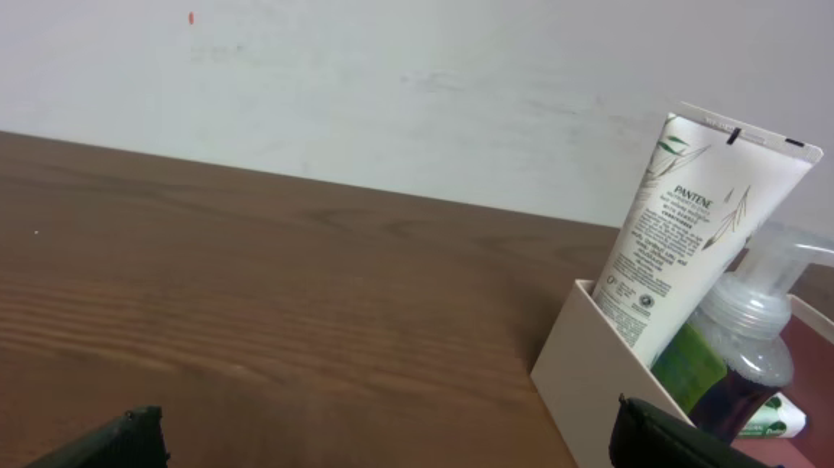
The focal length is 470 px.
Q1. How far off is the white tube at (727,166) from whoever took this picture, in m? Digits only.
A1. 0.237

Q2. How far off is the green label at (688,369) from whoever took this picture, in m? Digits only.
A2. 0.277

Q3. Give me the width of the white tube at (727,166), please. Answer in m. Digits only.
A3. 0.062

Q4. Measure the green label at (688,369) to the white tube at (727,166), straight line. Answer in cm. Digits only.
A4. 12.0

